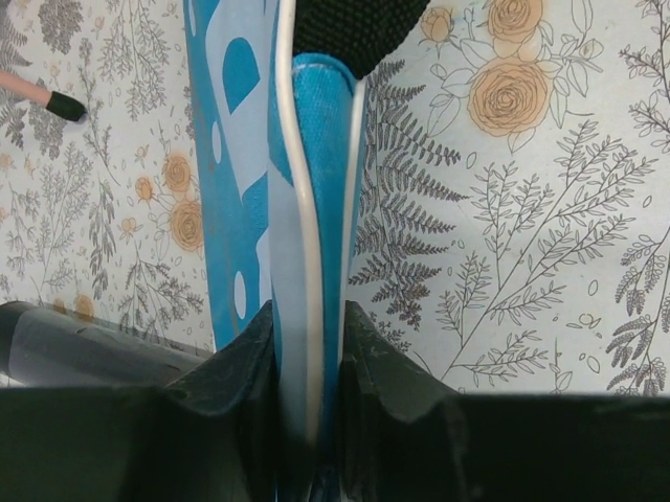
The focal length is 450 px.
The depth of the spot at pixel (409, 147) is 10.3 in.
The depth of the spot at pixel (195, 281) is 13.7 in.
The depth of the spot at pixel (173, 300) is 14.2 in.
The depth of the spot at pixel (131, 107) is 14.2 in.
The depth of the spot at pixel (131, 65) is 14.0 in.
The depth of the spot at pixel (380, 78) is 10.4 in.
